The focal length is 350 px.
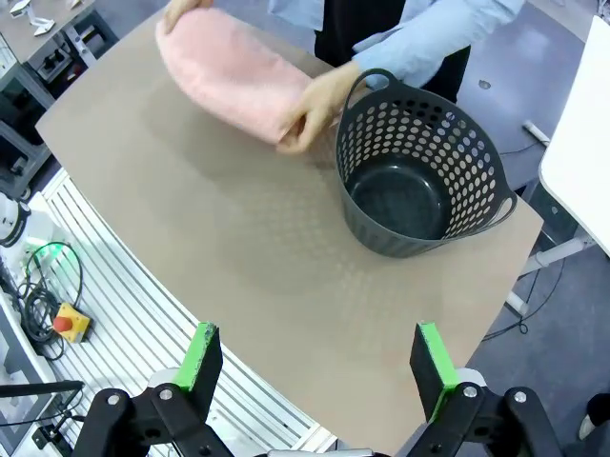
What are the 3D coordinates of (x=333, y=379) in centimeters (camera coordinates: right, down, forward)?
(4.4, 24.5, 55.0)

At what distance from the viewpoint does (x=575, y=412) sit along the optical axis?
118.9cm

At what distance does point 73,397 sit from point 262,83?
87.1 cm

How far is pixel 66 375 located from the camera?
2.268 feet

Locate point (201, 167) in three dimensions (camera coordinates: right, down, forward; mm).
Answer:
(-213, -137, 669)

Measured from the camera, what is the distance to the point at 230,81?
0.571 meters

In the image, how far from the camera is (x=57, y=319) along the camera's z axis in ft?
2.098

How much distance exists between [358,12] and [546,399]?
1.728 m

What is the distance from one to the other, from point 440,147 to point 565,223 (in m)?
0.966

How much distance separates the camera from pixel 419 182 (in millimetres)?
642

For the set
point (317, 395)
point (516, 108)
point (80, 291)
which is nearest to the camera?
point (317, 395)

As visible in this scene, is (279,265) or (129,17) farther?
(129,17)

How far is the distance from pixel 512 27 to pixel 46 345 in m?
3.075

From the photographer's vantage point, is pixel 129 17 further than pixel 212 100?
Yes

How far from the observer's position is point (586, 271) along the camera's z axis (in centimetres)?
138.7

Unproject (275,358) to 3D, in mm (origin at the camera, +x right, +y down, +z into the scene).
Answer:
(-53, 211, 563)

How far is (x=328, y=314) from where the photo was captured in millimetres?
581

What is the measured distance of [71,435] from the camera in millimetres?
643

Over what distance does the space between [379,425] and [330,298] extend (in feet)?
0.795

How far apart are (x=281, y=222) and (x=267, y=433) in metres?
0.450

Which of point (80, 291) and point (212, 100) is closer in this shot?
point (212, 100)

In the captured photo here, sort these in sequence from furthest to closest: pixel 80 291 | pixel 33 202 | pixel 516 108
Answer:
pixel 516 108, pixel 33 202, pixel 80 291

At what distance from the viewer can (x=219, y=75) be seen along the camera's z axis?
22.29 inches
